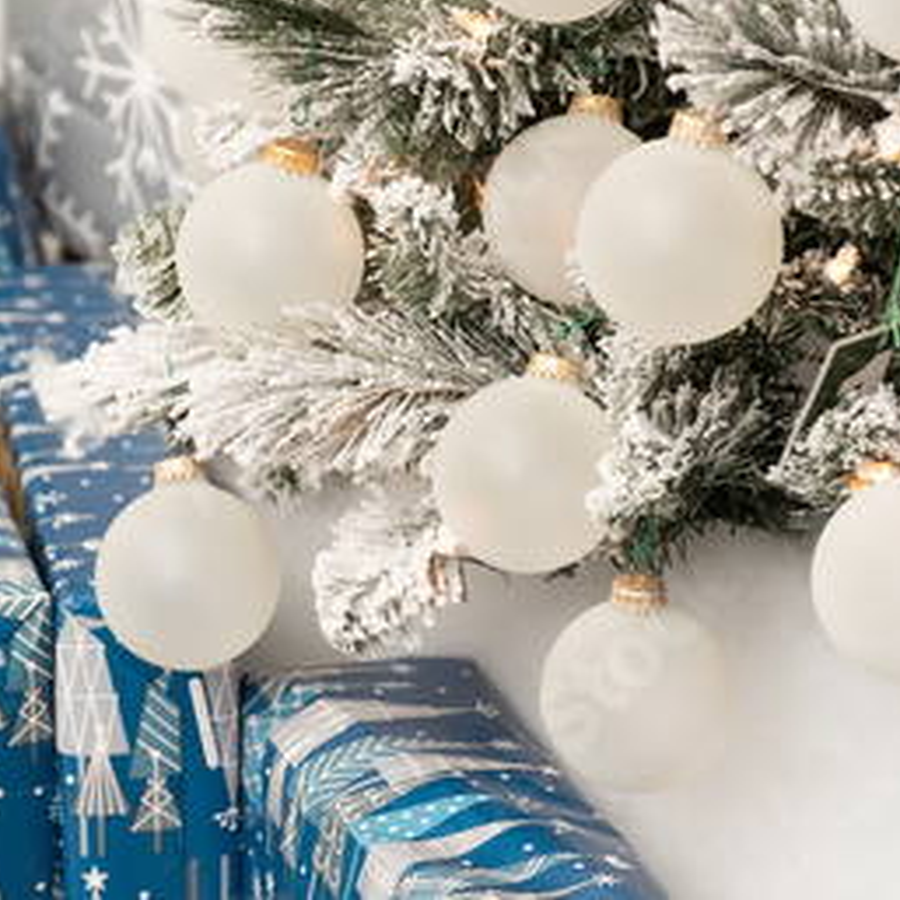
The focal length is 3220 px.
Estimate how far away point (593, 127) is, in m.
1.174
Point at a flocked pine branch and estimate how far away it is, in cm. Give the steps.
Location: (288, 386)
Edge pixels: (36, 390), (523, 365)
Size in the image = √((523 - 36)² + (390 - 365)²) = 488 px
True size ≈ 18.9 cm
Distance from the camera = focal length × true size / size in the image = 3220 × 18.9 / 488 = 124.7 cm
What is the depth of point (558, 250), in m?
1.184
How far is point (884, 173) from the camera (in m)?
1.075
